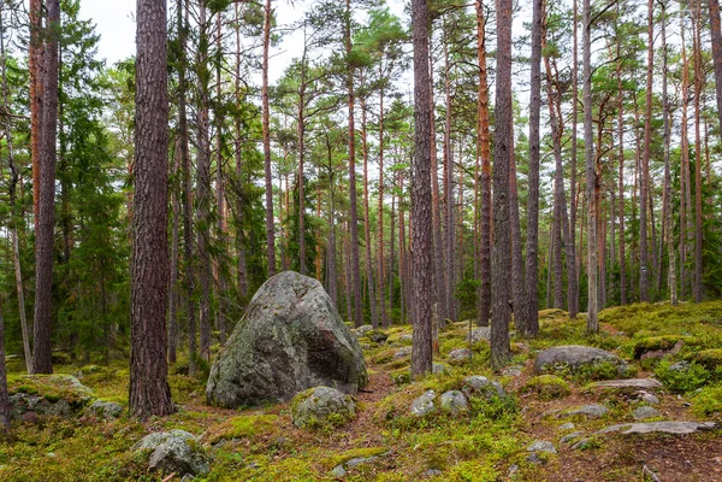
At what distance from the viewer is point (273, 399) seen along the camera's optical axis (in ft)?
24.9

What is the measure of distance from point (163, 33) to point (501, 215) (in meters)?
6.97

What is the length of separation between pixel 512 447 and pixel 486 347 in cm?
699

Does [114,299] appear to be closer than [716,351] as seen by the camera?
No

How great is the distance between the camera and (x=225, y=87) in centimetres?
2105

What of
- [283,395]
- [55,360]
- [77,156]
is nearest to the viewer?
[283,395]

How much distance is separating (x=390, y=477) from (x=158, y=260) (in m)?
4.63

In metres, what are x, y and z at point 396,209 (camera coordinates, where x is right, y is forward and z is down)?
(2.70, 30.25, -2.43)

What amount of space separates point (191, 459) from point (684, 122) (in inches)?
869

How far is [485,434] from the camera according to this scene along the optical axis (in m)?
4.66

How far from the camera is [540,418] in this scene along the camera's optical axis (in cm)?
521

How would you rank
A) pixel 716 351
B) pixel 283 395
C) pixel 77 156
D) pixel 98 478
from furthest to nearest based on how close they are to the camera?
pixel 77 156
pixel 283 395
pixel 716 351
pixel 98 478

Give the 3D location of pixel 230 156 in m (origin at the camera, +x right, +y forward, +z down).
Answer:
(-3.10, 9.44, -2.01)

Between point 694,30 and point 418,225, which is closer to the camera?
point 418,225

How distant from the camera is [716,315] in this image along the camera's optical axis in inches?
503

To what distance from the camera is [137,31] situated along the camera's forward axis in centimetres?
638

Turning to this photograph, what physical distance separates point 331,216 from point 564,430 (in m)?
20.2

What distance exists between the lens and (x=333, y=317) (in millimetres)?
8484

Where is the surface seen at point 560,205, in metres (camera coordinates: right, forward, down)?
(8.29, 16.55, -1.48)

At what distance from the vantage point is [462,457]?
4.18 metres

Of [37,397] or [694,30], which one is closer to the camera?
[37,397]

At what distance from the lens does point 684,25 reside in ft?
57.9

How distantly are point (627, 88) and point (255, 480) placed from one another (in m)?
18.6
